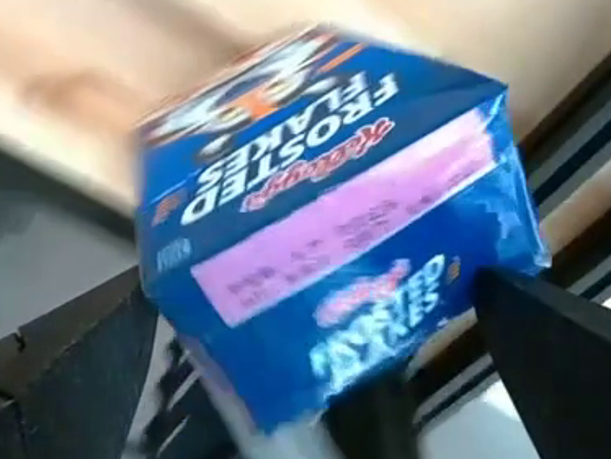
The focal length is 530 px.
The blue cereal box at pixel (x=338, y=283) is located 16 millimetres from the end effector's fingertips.
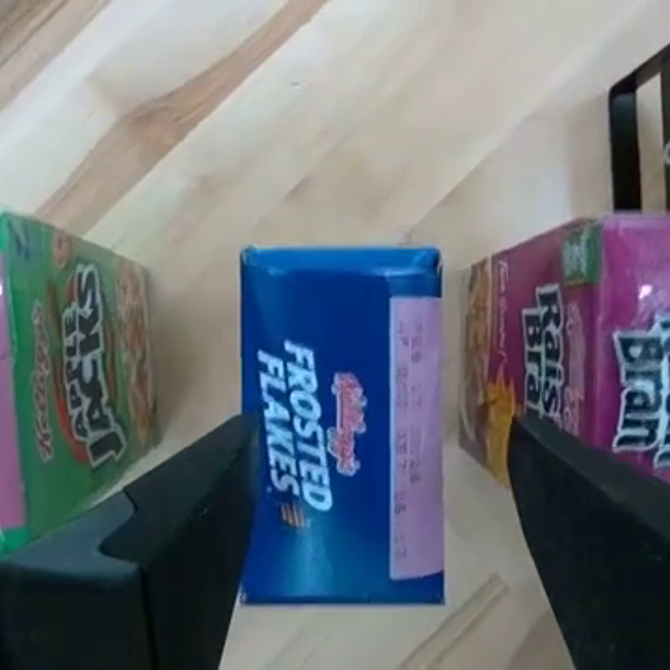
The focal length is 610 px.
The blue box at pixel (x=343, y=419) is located 11 millimetres from the end effector's fingertips.
